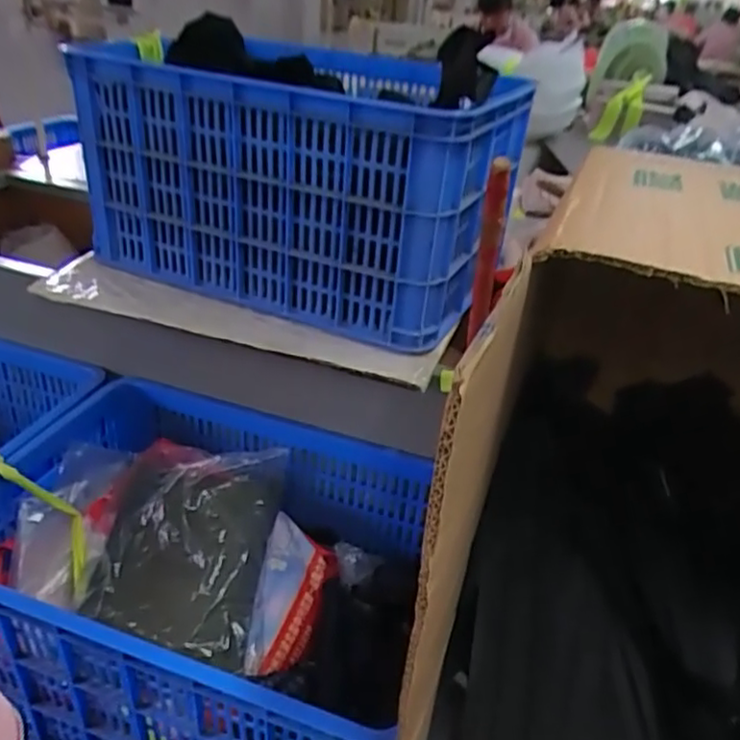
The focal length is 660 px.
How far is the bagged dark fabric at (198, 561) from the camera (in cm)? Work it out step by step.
Opposite edges: (279, 448), (225, 670)
Physical span: about 31.2 cm
Span in pixels = sqrt((279 - 225)^2 + (670 - 448)^2) = 228 px
Depth = focal length * physical span / span in pixels = 660 * 31.2 / 228 = 90.3 cm
